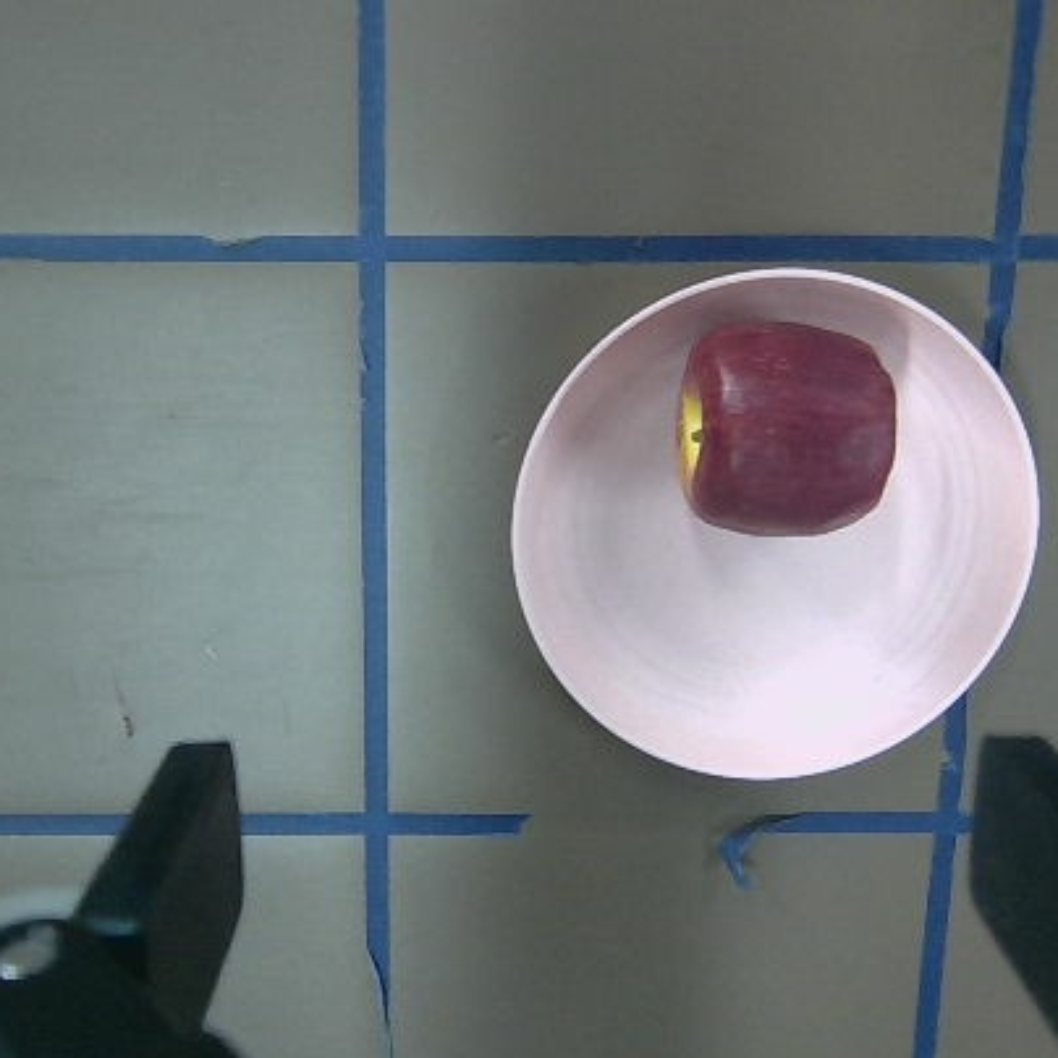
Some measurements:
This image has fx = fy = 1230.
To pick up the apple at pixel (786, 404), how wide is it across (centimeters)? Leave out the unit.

7.2

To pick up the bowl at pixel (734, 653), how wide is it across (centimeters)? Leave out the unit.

19.5

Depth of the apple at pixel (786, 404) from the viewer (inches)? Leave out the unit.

15.6

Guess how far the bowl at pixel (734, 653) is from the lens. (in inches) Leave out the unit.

19.2

